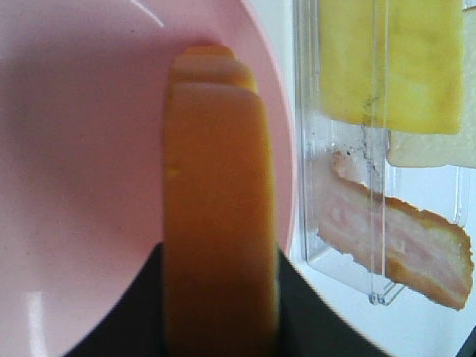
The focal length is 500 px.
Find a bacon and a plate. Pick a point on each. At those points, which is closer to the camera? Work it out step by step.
Bacon: at (428, 249), depth ≈ 23.3 cm
Plate: at (37, 37), depth ≈ 15.4 cm
Depths: 15.4 < 23.3
Closer to the camera: plate
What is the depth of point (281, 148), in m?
0.218
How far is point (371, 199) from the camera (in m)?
0.251
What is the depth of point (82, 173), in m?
0.173
